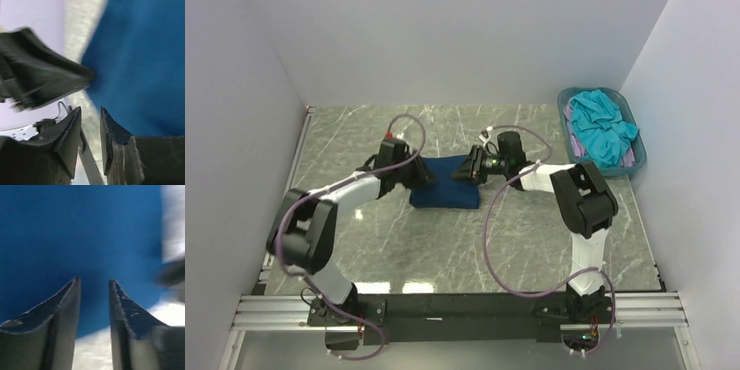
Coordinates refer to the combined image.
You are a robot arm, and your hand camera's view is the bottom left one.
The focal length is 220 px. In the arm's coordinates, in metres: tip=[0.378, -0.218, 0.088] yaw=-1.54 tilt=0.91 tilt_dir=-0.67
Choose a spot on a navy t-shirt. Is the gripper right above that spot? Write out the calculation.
Navy t-shirt: at (64, 205)
Where the gripper would land: (44, 261)
Error right in the image: about 0.019 m
Error up in the image: about 0.051 m
Image right, in the arm's axes = (cos(yaw), sin(yaw)) = (cos(-1.54), sin(-1.54)) = (0.031, -1.000)
Image up, in the arm's axes = (-sin(yaw), cos(yaw)) = (1.000, 0.031)
Move = error right * image right + error up * image up = 0.019 * (0.031, -1.000) + 0.051 * (1.000, 0.031) = (0.052, -0.017) m
Goal = tip + move = (0.378, -0.218) + (0.052, -0.017) = (0.430, -0.235) m
Length of the move = sqrt(0.052^2 + (-0.017)^2) = 0.055 m
Lined up (within 0.02 m)? 0.055 >= 0.02, so no
